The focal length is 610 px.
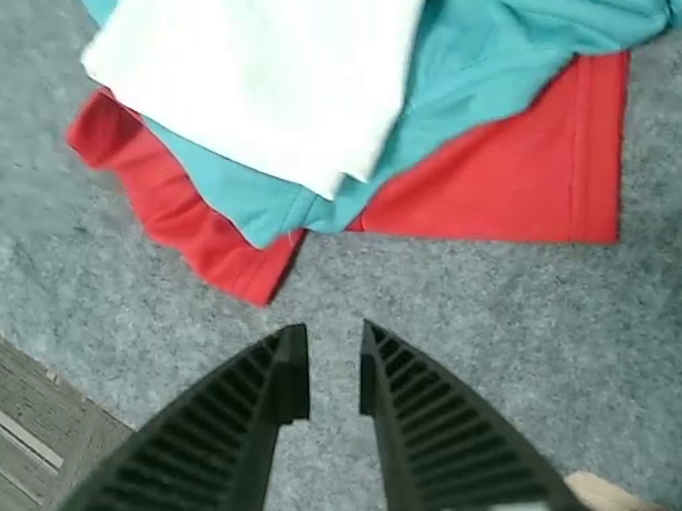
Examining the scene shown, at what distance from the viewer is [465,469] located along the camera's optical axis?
0.291 feet

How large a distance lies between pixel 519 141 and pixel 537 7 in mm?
52

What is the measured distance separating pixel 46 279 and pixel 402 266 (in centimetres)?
20.3

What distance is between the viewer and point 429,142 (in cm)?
26.4

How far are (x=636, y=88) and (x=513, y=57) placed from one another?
0.167ft

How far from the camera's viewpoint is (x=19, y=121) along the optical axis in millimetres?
354

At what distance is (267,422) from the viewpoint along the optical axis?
110 mm

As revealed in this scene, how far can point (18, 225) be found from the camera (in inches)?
13.80

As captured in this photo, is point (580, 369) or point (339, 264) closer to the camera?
point (580, 369)

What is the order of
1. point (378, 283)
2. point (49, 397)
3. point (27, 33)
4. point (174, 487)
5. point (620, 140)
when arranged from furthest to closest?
point (49, 397)
point (27, 33)
point (378, 283)
point (620, 140)
point (174, 487)

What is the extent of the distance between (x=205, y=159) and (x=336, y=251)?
0.073 m

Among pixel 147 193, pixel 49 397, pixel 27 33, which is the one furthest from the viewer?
pixel 49 397

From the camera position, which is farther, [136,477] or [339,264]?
[339,264]

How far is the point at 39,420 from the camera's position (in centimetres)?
117.4

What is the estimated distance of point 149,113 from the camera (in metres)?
0.256

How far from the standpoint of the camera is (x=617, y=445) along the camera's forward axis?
9.47 inches

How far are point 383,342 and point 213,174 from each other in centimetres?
15.4

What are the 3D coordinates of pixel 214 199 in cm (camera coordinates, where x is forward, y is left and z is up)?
(25.5, 5.3, 2.3)

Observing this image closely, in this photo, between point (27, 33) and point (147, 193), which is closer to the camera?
point (147, 193)

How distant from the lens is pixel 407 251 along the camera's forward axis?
0.273m

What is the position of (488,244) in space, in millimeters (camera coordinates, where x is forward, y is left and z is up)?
(261, -63, 5)

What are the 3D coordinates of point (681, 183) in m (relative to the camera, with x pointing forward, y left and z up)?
(0.237, -0.132, 0.028)

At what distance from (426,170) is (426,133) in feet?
0.052
